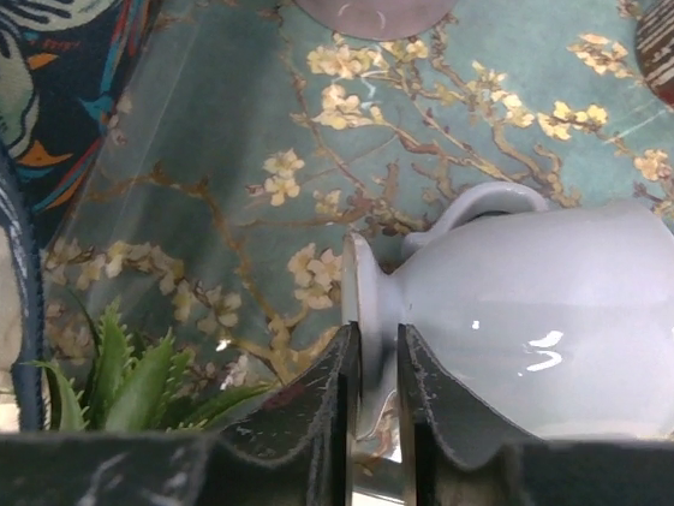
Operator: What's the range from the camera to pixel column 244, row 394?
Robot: 18.9 cm.
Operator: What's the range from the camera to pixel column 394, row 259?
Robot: 22.1 cm.
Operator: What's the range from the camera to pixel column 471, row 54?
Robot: 23.9 cm.
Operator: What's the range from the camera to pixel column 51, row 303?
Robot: 20.1 cm.
